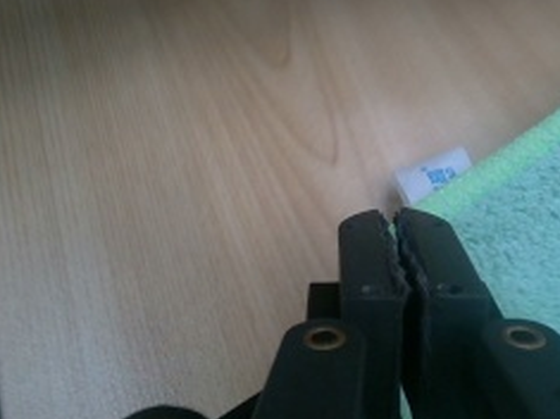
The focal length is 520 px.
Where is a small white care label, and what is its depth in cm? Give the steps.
Pixel: (420, 179)
Edges: (398, 189), (471, 162)
Span in pixels = √((471 − 398)² + (189 − 162)²) = 78 px
True span ≈ 2.2 cm
Depth = focal length × true span / span in pixels = 520 × 2.2 / 78 = 14.7 cm
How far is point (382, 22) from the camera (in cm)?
17.3
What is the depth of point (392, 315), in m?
0.077
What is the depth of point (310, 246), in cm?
14.0
